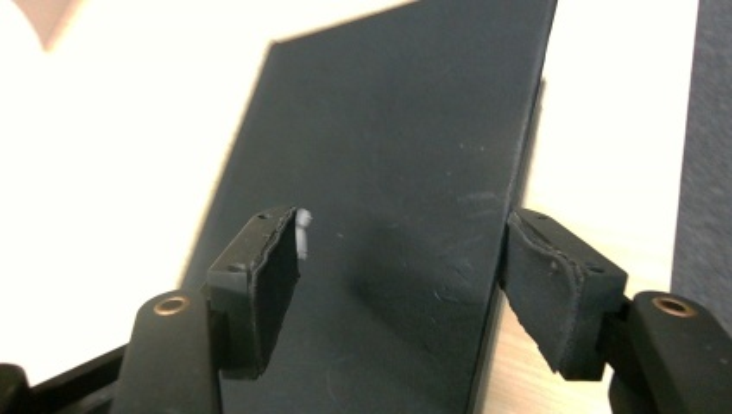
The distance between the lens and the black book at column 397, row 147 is 0.155 meters.
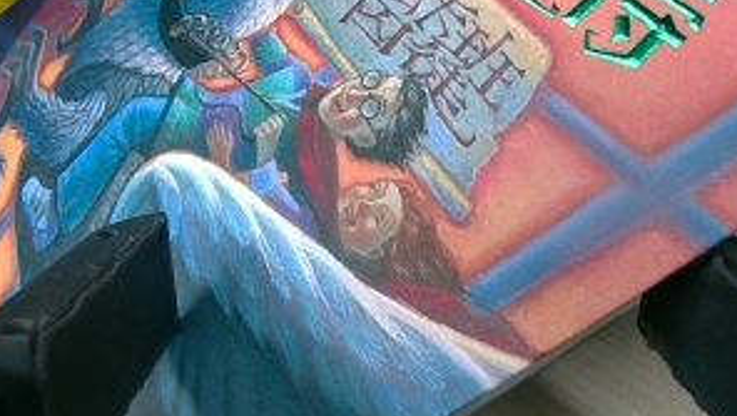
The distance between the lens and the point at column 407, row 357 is 0.083 meters.
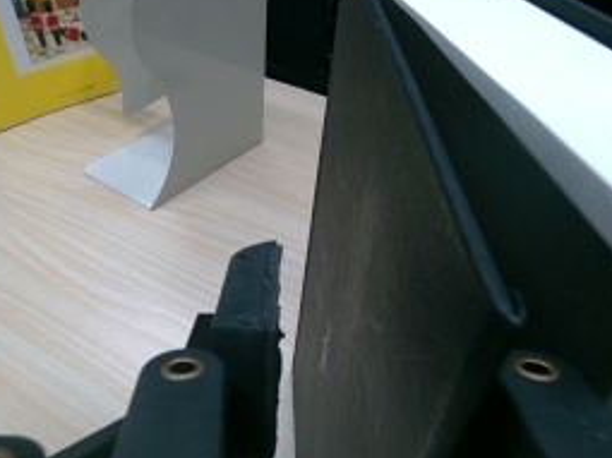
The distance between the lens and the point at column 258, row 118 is 0.453 meters.
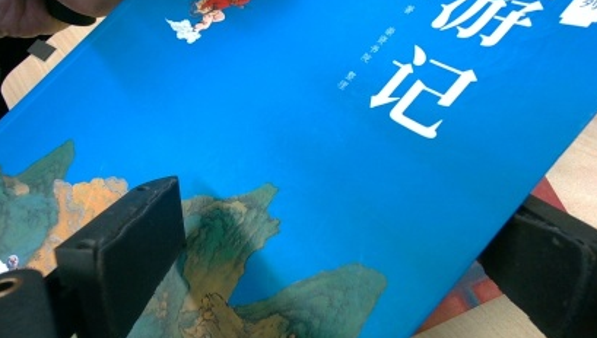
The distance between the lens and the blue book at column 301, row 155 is 0.085 meters.
